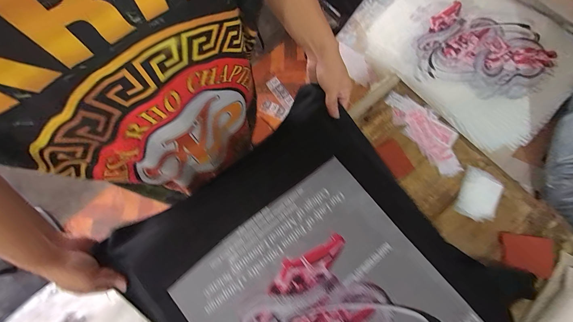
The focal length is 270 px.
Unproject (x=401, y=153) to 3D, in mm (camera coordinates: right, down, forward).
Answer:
(256, -17, 594)

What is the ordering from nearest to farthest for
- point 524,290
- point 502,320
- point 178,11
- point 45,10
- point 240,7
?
point 45,10 < point 178,11 < point 240,7 < point 502,320 < point 524,290

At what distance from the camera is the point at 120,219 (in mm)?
1378

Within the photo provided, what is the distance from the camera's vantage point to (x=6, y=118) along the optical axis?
18.2 centimetres

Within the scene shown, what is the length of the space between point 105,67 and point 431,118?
62.0cm

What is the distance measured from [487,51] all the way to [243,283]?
84.1 centimetres

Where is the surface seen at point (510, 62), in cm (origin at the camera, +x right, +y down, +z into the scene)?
(59.6, -26.2, 71.0)

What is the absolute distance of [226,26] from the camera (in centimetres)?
26.5

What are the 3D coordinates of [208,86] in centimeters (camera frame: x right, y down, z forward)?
(-9.3, -8.9, 31.8)

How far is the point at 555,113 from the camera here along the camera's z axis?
67.5 centimetres

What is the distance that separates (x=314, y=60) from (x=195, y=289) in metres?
0.428

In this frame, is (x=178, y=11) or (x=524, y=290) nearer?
(x=178, y=11)

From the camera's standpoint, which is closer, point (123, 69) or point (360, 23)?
point (123, 69)

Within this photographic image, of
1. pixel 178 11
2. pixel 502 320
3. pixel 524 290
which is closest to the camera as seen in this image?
pixel 178 11

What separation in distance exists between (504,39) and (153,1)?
0.926m

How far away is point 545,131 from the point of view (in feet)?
2.340

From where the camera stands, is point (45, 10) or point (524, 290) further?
point (524, 290)

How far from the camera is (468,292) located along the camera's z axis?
16.00 inches

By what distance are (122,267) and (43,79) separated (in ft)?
1.170

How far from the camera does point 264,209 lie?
0.421 meters

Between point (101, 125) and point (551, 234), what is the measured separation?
2.585 feet

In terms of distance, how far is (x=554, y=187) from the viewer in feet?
1.971

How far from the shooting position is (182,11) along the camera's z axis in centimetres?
21.2
